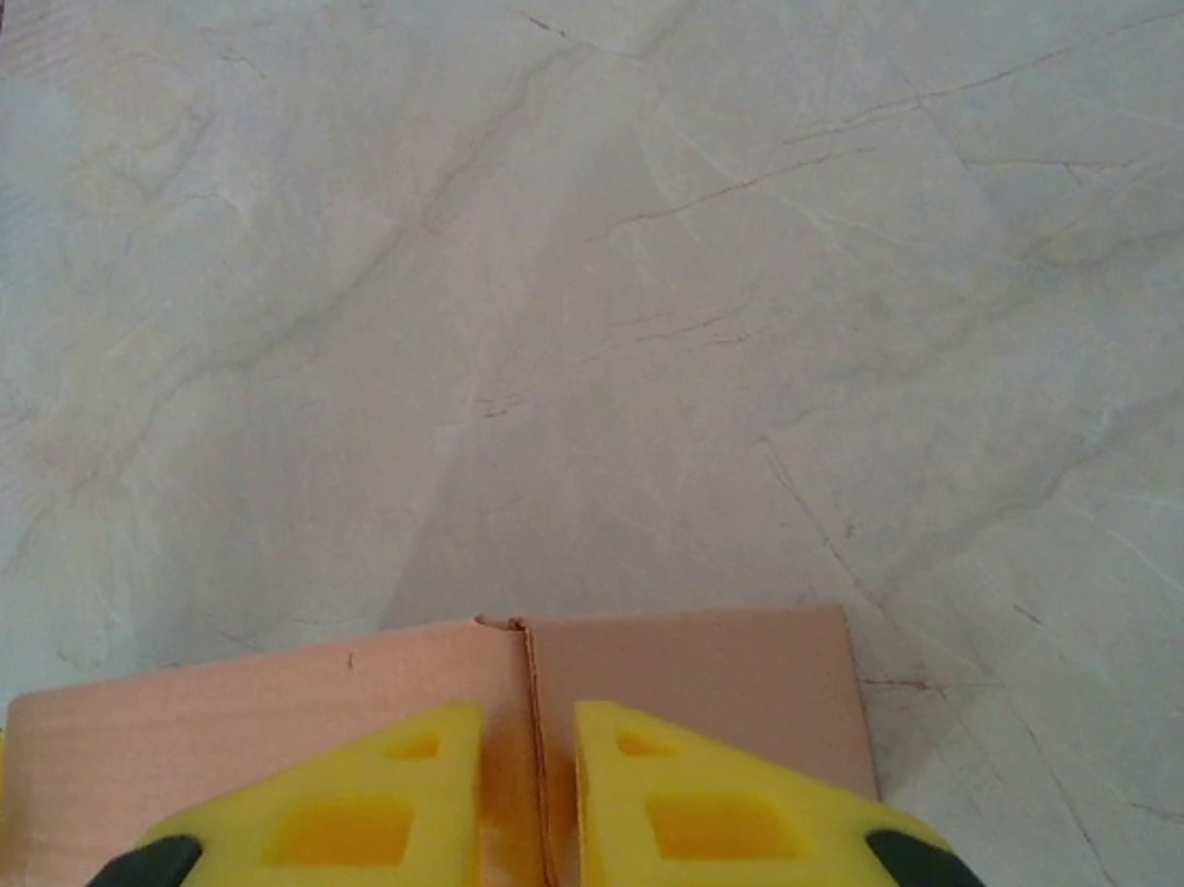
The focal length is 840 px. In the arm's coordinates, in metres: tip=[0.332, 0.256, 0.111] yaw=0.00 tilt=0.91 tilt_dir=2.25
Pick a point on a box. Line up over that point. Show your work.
Box: pixel (700, 665)
Where the gripper would land: (530, 746)
Error right in the picture: about 0.002 m
Error up in the picture: about 0.006 m
Picture right, in the arm's axes = (cos(yaw), sin(yaw)) = (cos(0.00), sin(0.00)) = (1.000, 0.000)
Picture up, in the arm's axes = (-sin(yaw), cos(yaw)) = (0.000, 1.000)
Move = error right * picture right + error up * picture up = 0.002 * (1.000, 0.000) + 0.006 * (0.000, 1.000) = (0.002, 0.006) m
Target = tip + move = (0.332, 0.256) + (0.002, 0.006) = (0.334, 0.262) m
Length of the move = sqrt(0.002^2 + 0.006^2) = 0.006 m
Lined up already (within 0.02 m)? 0.006 < 0.02, so yes
